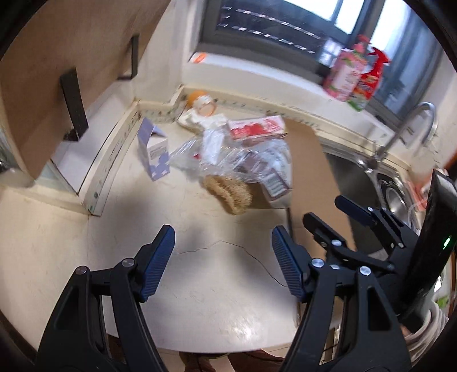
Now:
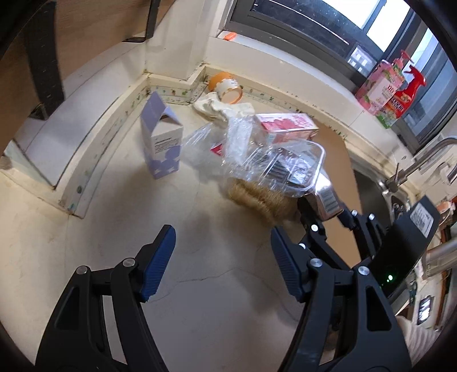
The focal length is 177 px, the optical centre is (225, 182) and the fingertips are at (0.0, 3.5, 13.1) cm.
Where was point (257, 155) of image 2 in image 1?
[231, 157]
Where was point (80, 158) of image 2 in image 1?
[95, 171]
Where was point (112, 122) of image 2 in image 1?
[115, 143]
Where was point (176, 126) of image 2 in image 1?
[163, 138]
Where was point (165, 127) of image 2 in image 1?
[155, 140]
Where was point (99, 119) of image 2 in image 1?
[105, 141]
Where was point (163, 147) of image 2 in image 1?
[156, 154]
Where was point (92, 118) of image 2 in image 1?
[100, 141]
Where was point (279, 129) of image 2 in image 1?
[247, 135]
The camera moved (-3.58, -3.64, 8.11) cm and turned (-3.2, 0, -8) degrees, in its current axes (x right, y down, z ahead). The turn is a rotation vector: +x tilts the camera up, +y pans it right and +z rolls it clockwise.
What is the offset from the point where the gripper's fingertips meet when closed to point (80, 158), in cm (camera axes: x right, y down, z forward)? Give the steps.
Same point in image 1: (95, 171)
Lens distortion: too large to triangulate
Depth ≈ 18.6 cm
Right of the camera ≈ -20.5 cm
Down from the camera ≈ -3.4 cm
From the fingertips = (right, down, depth) − fingertips = (-20.5, -3.4, 18.6) − (0.0, 3.5, 13.1) = (-20.5, -6.9, 5.5) cm
Would closing now pinch that exact spot? no
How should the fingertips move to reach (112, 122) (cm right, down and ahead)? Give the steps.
Same point in image 1: (115, 143)
Lens distortion: too large to triangulate
Depth ≈ 24.5 cm
Right of the camera ≈ -19.4 cm
Down from the camera ≈ -10.1 cm
From the fingertips = (right, down, depth) − fingertips = (-19.4, -10.1, 24.5) − (0.0, 3.5, 13.1) = (-19.4, -13.6, 11.4) cm
Would closing now pinch that exact spot? no
